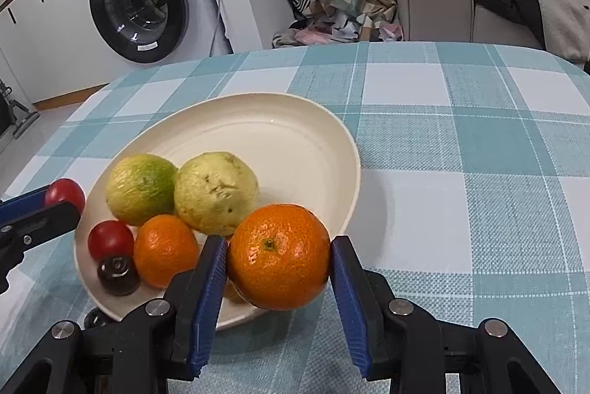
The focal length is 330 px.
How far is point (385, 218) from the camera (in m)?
0.18
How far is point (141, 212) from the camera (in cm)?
18.7
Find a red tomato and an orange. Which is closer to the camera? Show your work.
Red tomato: at (63, 191), depth ≈ 17.1 cm
Orange: at (278, 258), depth ≈ 10.5 cm
Compare the depths: 10.5 < 17.1
Closer to the camera: orange
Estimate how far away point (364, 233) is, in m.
0.18
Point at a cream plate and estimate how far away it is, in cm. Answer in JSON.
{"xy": [302, 155], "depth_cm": 22.5}
